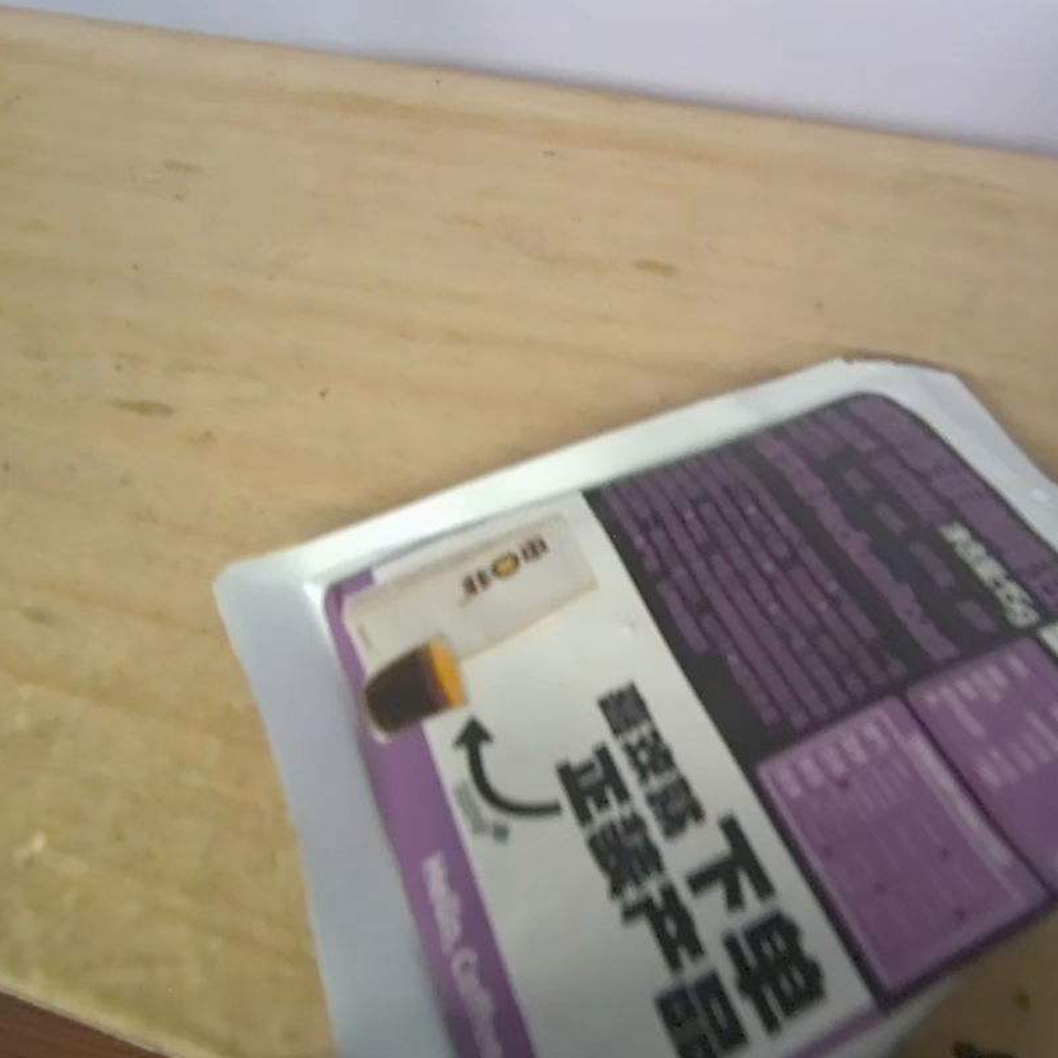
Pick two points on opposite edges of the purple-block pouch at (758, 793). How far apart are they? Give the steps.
Actual span ≈ 8.2 cm
Opposite edges: (568, 448), (894, 1039)
Span in the image = sqrt((894 - 568)^2 + (1039 - 448)^2) = 675 px
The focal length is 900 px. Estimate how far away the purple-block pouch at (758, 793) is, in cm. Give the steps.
Depth = focal length * actual span / span in the image = 900 * 8.2 / 675 = 10.9 cm
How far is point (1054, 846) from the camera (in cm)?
9.8
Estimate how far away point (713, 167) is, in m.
0.20
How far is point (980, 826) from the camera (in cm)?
9.9
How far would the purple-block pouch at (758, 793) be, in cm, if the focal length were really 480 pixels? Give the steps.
Depth = focal length * actual span / span in the image = 480 * 8.2 / 675 = 5.8 cm
